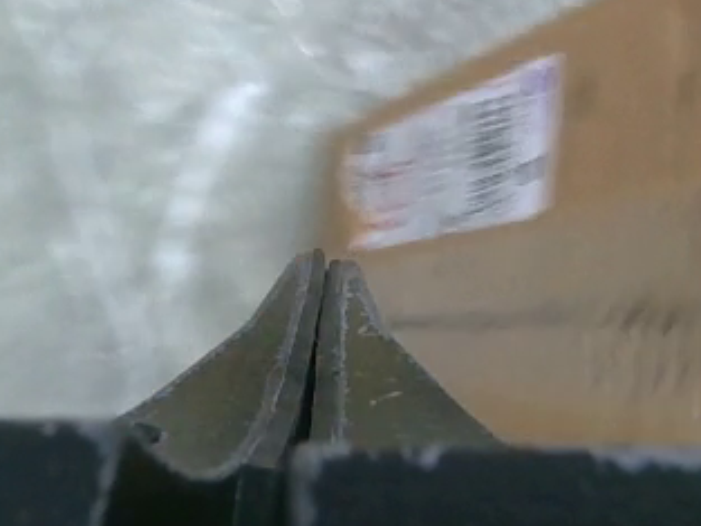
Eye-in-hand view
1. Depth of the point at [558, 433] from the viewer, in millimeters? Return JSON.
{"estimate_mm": 221}
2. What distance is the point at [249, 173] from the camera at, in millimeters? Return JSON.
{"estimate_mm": 406}
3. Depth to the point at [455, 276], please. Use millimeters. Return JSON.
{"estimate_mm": 277}
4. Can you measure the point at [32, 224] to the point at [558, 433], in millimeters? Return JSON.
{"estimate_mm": 240}
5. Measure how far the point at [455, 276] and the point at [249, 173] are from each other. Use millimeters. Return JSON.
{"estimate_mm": 158}
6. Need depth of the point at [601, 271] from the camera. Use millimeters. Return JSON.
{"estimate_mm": 214}
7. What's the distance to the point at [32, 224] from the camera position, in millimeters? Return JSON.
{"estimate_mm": 365}
